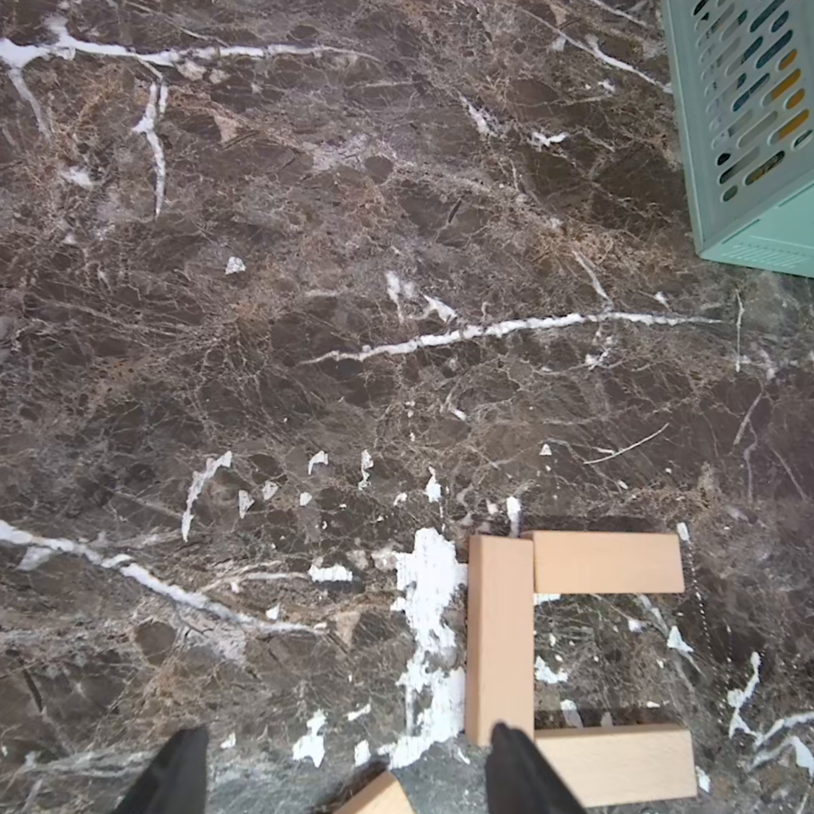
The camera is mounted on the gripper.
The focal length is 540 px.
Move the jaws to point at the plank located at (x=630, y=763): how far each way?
13.5 cm right, 15.1 cm down

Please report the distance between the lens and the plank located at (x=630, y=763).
25.6 cm

